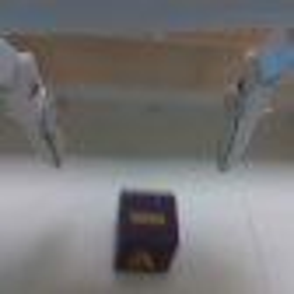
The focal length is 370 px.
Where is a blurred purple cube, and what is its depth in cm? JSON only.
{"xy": [148, 232], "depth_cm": 20.8}
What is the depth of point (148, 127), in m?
0.30
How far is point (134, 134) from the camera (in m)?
0.30
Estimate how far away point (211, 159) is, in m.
0.29
